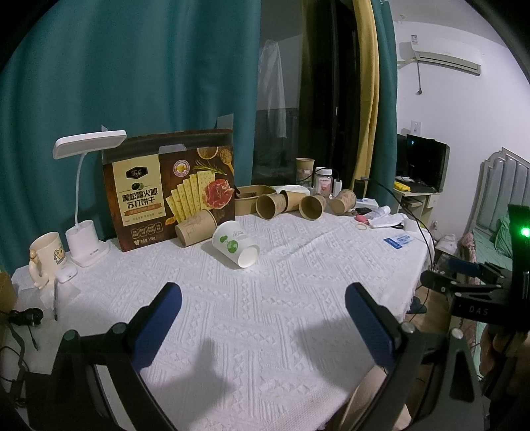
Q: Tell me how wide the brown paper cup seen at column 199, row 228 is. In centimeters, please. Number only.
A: 6.0
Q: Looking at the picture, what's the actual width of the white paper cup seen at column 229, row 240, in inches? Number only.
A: 2.2
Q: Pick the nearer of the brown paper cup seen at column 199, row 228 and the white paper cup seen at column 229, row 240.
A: white paper cup
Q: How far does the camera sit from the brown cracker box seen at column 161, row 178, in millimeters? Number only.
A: 415
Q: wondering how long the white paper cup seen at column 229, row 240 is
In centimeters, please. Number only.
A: 10.1
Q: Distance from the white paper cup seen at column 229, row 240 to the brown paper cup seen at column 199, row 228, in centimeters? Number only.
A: 10.3
